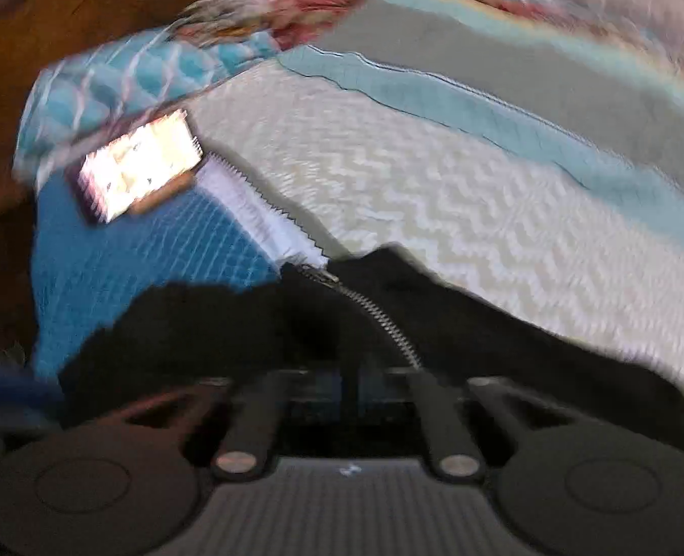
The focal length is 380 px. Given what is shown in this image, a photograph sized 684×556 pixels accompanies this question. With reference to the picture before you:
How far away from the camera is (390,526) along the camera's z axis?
0.142 ft

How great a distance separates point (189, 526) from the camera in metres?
0.041

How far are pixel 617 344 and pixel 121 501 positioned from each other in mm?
306

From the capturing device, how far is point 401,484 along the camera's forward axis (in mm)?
52

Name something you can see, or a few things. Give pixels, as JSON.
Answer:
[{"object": "pants", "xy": [458, 324]}, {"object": "phone", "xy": [141, 169]}, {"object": "silver zipper", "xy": [382, 316]}]

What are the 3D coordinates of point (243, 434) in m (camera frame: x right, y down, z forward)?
(-0.019, 0.030, 0.065)

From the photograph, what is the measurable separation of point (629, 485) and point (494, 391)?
0.042 metres

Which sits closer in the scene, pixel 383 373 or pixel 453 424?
pixel 453 424

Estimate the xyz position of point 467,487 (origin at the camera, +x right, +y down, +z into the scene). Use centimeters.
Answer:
(1.9, 3.3, 5.0)

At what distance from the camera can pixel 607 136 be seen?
0.359 metres

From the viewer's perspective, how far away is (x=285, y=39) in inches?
28.31

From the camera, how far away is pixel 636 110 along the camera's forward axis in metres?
0.363

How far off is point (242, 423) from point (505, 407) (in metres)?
0.056

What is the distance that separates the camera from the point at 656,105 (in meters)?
0.354

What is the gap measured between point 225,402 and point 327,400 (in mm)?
26

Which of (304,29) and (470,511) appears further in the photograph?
(304,29)

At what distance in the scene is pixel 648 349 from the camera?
0.217m

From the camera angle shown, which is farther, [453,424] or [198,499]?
[453,424]
